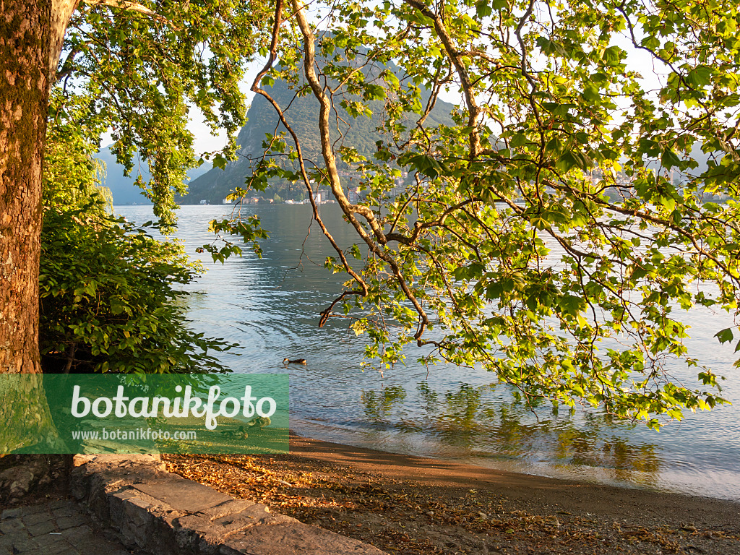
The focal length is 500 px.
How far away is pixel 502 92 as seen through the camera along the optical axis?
21.8ft

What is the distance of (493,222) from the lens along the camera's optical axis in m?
6.41

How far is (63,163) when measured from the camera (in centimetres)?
1005

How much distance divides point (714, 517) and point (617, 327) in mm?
3592

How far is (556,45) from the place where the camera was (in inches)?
113

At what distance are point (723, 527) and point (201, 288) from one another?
27.2 m

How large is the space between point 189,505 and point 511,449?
7647mm

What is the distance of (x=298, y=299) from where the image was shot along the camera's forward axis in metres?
25.7

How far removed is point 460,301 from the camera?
253 inches

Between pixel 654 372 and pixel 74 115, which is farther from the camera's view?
pixel 74 115

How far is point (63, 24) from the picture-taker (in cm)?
422

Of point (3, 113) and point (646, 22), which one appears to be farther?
point (646, 22)

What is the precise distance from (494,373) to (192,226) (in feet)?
208

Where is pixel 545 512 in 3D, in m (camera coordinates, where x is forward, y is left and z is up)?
(6.19, -2.17, -2.90)

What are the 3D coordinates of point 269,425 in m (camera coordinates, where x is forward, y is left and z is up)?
(10.30, 2.06, -3.04)

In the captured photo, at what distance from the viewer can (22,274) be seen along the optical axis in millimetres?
3846

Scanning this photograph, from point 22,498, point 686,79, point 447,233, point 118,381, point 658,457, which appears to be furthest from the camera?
point 658,457

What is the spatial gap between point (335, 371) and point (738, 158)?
42.2 ft

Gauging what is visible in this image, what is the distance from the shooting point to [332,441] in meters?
9.90

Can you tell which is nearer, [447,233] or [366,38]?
[366,38]

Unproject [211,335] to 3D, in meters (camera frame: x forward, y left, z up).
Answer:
(18.75, 5.94, -2.18)

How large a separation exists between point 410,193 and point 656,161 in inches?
150

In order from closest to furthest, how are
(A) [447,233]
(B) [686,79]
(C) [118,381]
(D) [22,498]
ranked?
(B) [686,79] → (D) [22,498] → (C) [118,381] → (A) [447,233]
